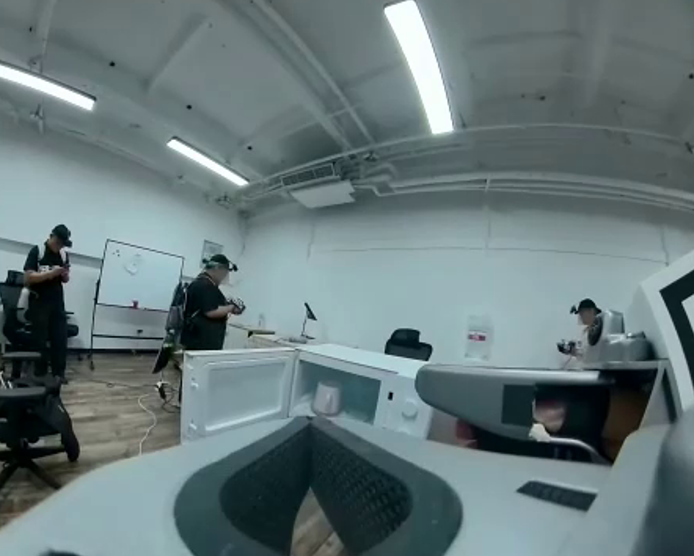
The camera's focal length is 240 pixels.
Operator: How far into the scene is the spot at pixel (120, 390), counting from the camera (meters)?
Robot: 1.61 meters.
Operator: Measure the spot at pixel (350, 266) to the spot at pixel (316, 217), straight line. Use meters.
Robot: 1.14 meters.
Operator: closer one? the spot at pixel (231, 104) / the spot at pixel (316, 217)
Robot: The spot at pixel (231, 104).
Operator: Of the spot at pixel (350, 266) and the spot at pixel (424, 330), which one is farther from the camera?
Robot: The spot at pixel (350, 266).
